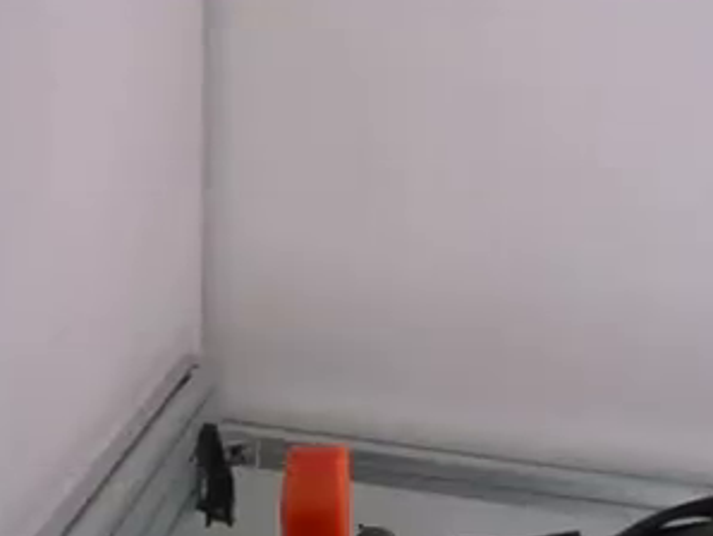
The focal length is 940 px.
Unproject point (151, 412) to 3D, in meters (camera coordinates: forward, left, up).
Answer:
(0.838, 0.184, -0.129)

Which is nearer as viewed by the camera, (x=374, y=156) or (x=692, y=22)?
(x=692, y=22)

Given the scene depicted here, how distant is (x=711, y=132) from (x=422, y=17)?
0.287 m

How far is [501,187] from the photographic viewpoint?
0.906 m

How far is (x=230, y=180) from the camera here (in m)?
0.938

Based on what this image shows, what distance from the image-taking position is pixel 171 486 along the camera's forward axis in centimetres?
82.8

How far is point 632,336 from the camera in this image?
0.933 meters

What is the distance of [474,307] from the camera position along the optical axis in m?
0.945

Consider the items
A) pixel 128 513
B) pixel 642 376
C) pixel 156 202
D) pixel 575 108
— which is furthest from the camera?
pixel 642 376

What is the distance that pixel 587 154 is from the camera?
88.5 cm

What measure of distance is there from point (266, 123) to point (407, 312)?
0.237m

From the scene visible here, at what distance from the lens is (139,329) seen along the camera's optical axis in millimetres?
812

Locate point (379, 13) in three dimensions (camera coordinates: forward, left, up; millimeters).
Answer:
(871, -21, 239)

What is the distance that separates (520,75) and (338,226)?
0.229 meters

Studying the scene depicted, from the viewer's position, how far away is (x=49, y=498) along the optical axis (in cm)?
66.9

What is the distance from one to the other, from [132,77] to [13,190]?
0.202 metres

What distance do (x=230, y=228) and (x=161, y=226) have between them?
123 mm

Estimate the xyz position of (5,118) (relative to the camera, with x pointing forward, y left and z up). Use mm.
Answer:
(549, 209, 89)

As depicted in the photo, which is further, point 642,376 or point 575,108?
point 642,376

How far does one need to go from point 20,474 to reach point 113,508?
108 millimetres

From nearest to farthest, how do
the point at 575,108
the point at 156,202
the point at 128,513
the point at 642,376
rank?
the point at 128,513 → the point at 156,202 → the point at 575,108 → the point at 642,376

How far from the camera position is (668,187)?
2.902 feet
